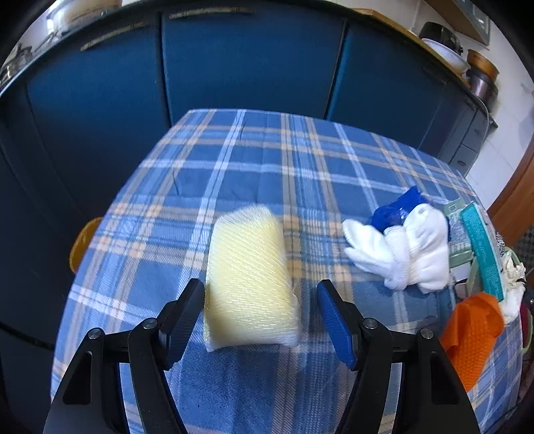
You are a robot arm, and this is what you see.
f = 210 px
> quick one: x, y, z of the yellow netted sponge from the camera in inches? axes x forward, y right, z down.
(3.9, -0.2, 1.5)
